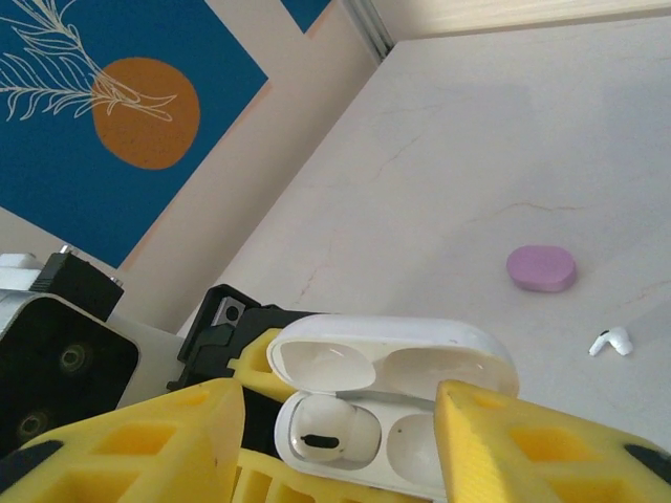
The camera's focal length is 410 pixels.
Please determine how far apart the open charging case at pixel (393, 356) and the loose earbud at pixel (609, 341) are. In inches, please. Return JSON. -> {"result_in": 13.1}
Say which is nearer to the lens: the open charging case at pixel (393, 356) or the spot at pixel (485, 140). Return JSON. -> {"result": "open charging case at pixel (393, 356)"}
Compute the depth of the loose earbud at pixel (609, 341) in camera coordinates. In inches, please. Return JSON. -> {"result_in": 13.3}
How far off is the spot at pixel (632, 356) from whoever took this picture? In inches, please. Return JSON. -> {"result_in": 13.0}
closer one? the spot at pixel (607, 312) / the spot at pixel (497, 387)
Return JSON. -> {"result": "spot at pixel (497, 387)"}
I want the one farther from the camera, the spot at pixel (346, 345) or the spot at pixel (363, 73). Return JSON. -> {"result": "spot at pixel (363, 73)"}
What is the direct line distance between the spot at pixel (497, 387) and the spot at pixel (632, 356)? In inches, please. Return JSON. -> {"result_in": 12.7}
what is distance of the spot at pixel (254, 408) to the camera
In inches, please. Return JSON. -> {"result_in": 5.2}
